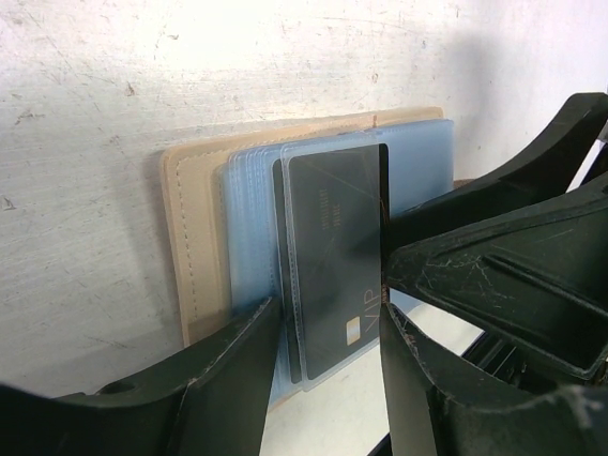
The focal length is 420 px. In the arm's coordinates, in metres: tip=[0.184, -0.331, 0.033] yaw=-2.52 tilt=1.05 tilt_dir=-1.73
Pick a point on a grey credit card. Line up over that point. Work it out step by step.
Grey credit card: at (334, 251)
Going straight down, the gripper lands at: (307, 304)
Offset right in the picture ~ 0.013 m
Offset up in the picture ~ 0.018 m
Picture right, in the arm's axes = (cos(yaw), sin(yaw)) = (cos(-2.52), sin(-2.52)) = (-0.813, -0.582)
Picture up, in the arm's axes = (-sin(yaw), cos(yaw)) = (0.582, -0.813)
Move = offset right * picture right + offset up * picture up = 0.013 * (-0.813, -0.582) + 0.018 * (0.582, -0.813) = (0.000, -0.022) m
New position = tip + move = (0.184, -0.331) + (0.000, -0.022) = (0.184, -0.353) m
Length of the move = sqrt(0.000**2 + (-0.022)**2) = 0.022 m
Already lined up (within 0.02 m)? 0.022 >= 0.02, so no
